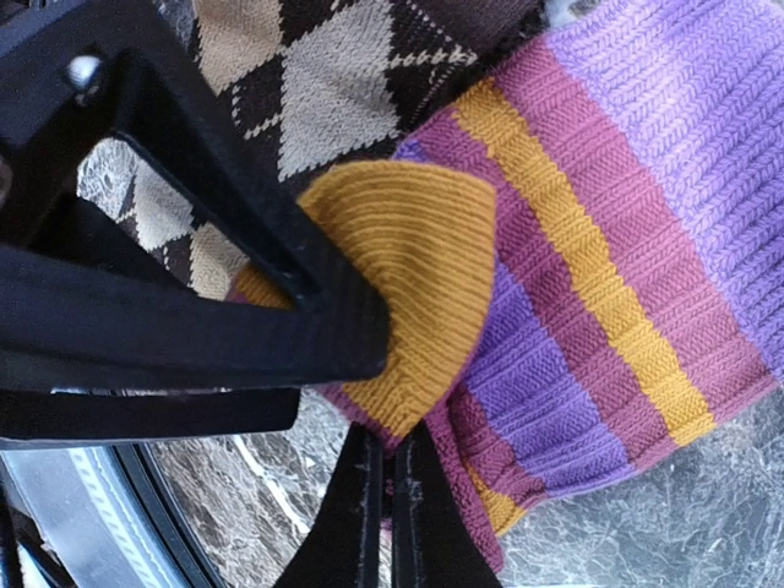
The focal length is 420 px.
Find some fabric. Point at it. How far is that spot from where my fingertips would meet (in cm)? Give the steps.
Where the fingertips would meet: pixel (385, 444), depth ≈ 8.1 cm
Fabric: pixel (412, 223), depth ≈ 6.7 cm
Ahead = object depth − fingertip depth = 6.7 − 8.1 = -1.4 cm
Right of the fingertips ≈ 0.4 cm
Down from the fingertips ≈ -4.2 cm
Straight-line distance = √(ahead² + right² + down²) = √((-1.4)² + 0.4² + (-4.2)²) = 4.4 cm
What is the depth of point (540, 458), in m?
0.083
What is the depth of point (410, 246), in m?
0.068
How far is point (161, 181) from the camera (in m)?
0.117
